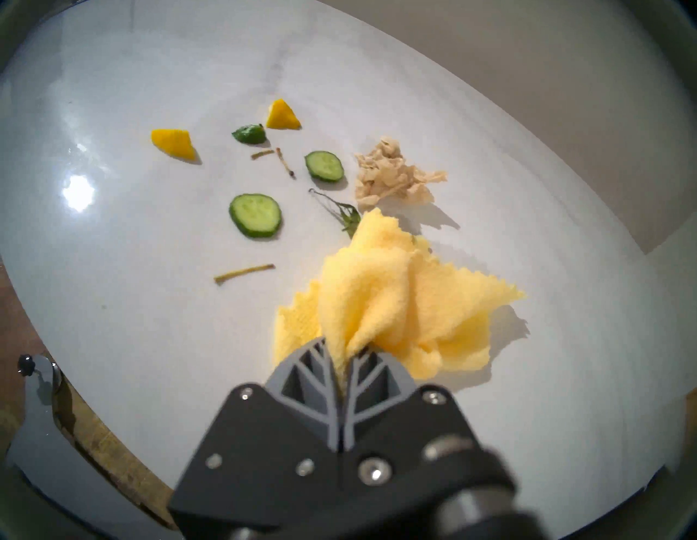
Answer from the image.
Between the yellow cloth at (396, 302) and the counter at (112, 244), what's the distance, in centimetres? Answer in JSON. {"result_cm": 13.0}
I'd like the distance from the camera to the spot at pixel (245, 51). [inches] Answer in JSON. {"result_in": 10.4}
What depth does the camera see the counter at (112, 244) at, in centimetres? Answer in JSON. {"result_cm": 10.9}
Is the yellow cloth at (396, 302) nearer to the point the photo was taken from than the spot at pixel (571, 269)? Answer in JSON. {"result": true}
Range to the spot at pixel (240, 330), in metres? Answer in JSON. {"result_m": 0.113}
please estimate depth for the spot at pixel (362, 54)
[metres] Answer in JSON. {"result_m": 0.401}
